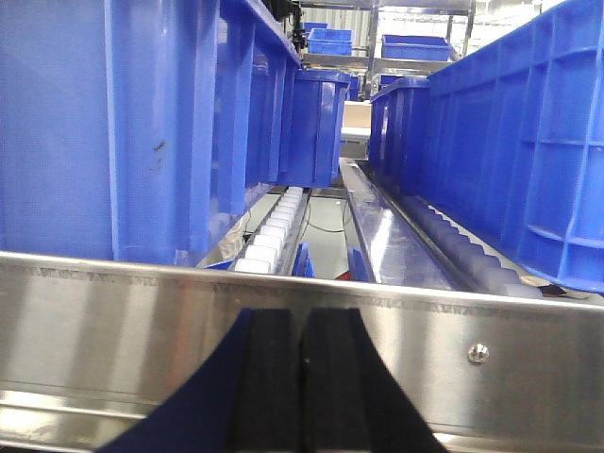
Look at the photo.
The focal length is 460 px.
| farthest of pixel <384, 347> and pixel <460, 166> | Pixel <460, 166>. |
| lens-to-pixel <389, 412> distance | 2.9 inches. |
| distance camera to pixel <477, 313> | 8.5 inches. |
